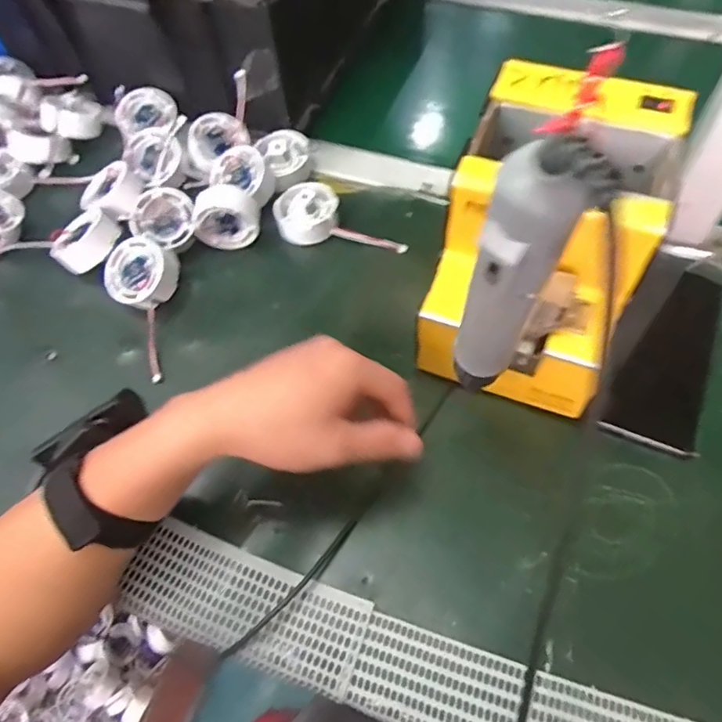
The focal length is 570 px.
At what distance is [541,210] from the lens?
7.48 inches

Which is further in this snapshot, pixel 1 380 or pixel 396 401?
pixel 1 380

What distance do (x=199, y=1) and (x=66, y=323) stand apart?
29.4 centimetres

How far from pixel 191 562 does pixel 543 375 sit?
0.27m

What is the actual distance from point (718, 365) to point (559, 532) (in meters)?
0.18

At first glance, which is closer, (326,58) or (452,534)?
(452,534)

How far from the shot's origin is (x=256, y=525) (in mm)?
387

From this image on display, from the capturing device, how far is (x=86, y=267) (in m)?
0.51

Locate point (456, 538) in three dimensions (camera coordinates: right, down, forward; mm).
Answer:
(67, 123, 398)

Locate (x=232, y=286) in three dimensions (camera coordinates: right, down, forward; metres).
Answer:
(-0.114, -0.066, 0.509)

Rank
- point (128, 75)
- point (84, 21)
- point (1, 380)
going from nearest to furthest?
point (1, 380)
point (84, 21)
point (128, 75)

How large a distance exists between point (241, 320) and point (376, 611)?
0.26 metres

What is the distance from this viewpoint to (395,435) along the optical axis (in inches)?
13.66

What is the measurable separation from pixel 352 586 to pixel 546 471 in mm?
159

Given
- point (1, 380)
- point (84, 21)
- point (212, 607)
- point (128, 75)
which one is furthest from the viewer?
point (128, 75)

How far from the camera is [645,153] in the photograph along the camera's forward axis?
38.1 cm

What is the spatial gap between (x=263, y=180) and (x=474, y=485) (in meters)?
0.32

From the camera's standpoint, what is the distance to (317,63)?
0.59m

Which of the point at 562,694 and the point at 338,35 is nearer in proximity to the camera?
the point at 562,694

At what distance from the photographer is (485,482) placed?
0.41 meters

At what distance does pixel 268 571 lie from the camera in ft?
1.23

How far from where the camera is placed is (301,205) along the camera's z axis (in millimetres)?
511

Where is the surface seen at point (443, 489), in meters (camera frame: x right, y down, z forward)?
(0.060, 0.093, 0.416)
